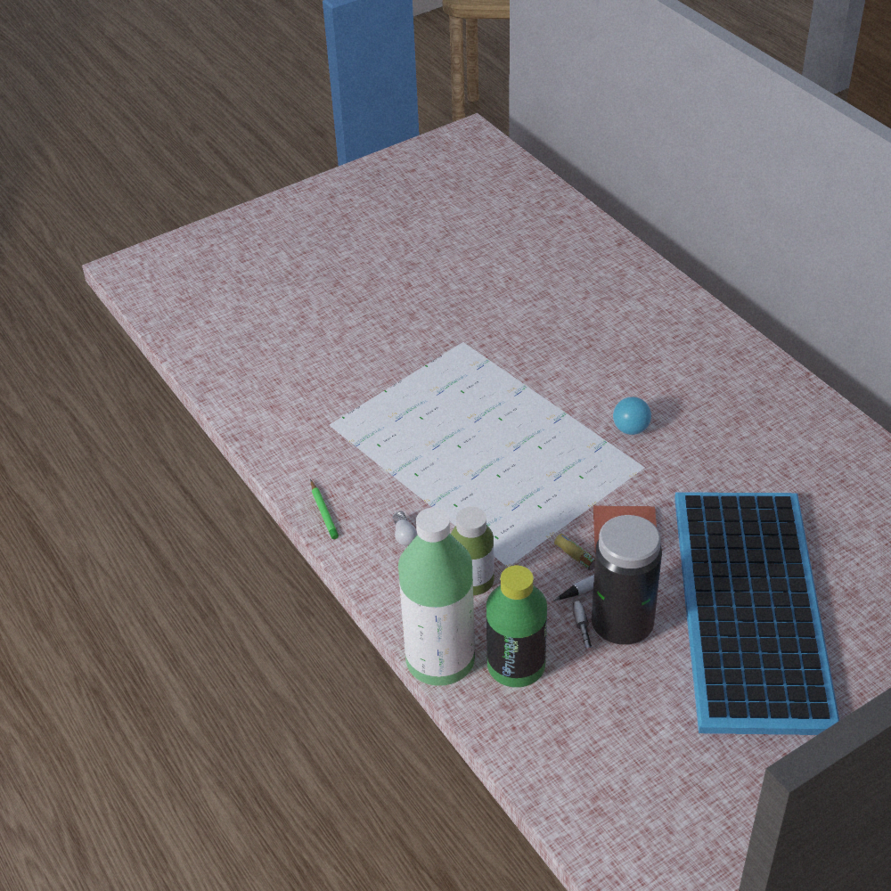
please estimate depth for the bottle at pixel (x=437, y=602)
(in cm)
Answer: 132 cm.
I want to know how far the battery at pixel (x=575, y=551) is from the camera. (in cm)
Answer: 151 cm.
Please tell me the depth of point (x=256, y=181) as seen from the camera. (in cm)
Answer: 340 cm.
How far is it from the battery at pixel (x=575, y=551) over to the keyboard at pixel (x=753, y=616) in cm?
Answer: 19 cm.
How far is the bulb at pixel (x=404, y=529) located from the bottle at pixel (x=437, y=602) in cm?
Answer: 21 cm.
